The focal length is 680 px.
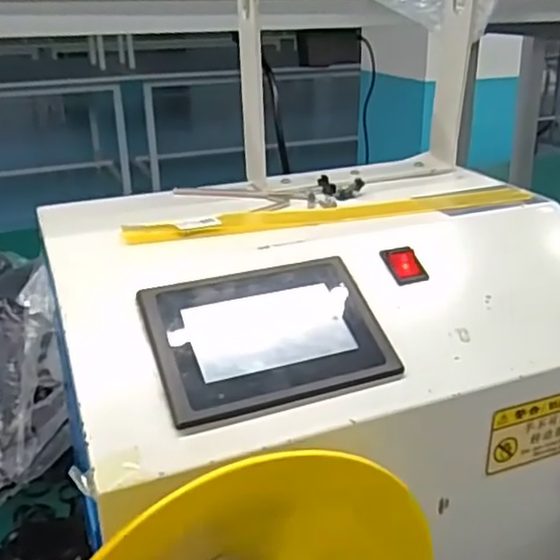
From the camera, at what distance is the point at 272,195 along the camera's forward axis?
1.908 ft

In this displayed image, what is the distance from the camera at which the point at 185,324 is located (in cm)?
40.6

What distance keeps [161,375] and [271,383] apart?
6.1cm

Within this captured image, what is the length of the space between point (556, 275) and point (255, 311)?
9.15 inches

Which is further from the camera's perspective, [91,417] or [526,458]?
[526,458]

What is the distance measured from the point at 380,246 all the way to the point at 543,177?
980 millimetres

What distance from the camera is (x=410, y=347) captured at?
0.42m

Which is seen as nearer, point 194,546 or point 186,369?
point 194,546

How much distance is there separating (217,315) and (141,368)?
0.184 feet

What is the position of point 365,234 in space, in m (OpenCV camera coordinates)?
(0.062, -0.033, 0.487)

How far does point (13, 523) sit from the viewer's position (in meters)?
0.64

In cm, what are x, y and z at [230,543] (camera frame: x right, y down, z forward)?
(-2.3, 12.2, 31.8)

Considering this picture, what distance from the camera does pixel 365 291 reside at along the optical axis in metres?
0.45

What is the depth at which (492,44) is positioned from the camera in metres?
1.33

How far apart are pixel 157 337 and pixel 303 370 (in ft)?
0.29

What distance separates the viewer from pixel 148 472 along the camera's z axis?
1.125ft

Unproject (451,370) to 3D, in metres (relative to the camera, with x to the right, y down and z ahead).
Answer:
(0.105, 0.055, 0.414)

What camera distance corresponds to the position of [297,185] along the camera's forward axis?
0.61 metres

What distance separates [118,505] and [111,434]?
3.7 cm

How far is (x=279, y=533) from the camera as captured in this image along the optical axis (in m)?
0.33

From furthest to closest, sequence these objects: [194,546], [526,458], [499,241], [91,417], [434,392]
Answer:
[499,241] → [526,458] → [434,392] → [91,417] → [194,546]

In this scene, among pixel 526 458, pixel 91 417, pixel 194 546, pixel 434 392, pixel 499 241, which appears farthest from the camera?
pixel 499 241

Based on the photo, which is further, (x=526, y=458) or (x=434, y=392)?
(x=526, y=458)
